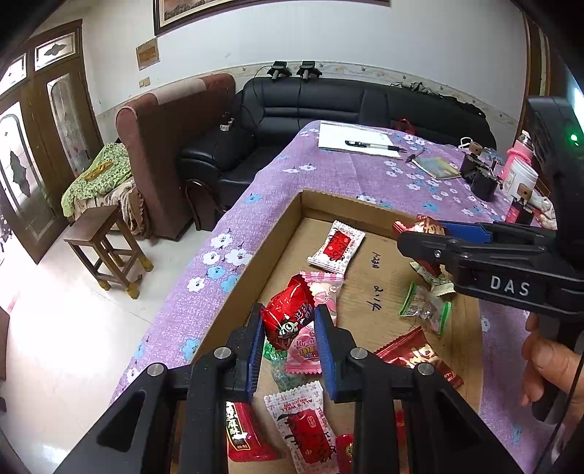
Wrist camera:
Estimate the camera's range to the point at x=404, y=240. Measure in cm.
The camera is 14.5cm from the point at x=404, y=240.
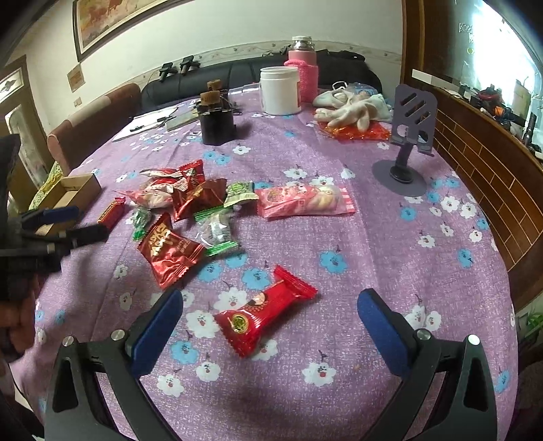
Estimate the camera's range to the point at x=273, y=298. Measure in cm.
The camera is 13.3cm from the point at x=273, y=298.
